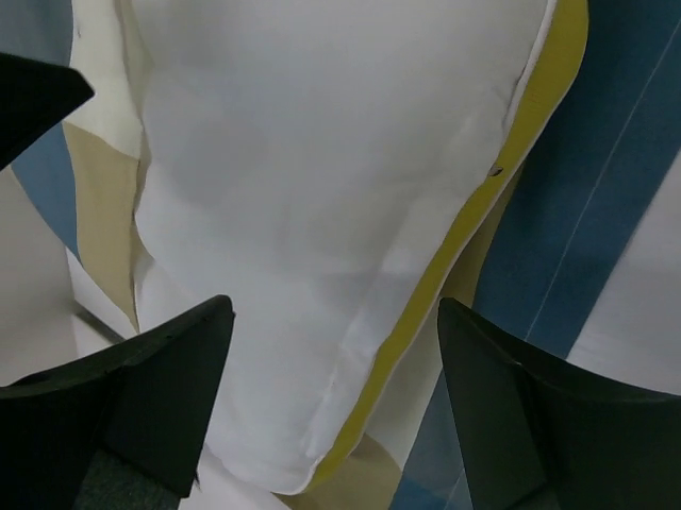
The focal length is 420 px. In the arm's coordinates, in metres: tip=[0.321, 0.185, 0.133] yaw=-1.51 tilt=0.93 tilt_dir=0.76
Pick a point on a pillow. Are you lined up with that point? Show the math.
Pillow: at (325, 137)
Where the gripper would land if it went straight down: (391, 284)
Error right in the picture ≈ -0.032 m
Error up in the picture ≈ 0.061 m
Picture right, in the arm's axes = (cos(yaw), sin(yaw)) = (cos(-1.51), sin(-1.51)) = (0.061, -0.998)
Picture up, in the arm's axes = (-sin(yaw), cos(yaw)) = (0.998, 0.061)
Move = error right × picture right + error up × picture up = -0.032 × (0.061, -0.998) + 0.061 × (0.998, 0.061) = (0.059, 0.036) m
Target = tip + move = (0.321, 0.185) + (0.059, 0.036) = (0.380, 0.221) m
Length of the move = √(0.059² + 0.036²) = 0.069 m
Lined up (within 0.02 m)? 0.069 ≥ 0.02, so no
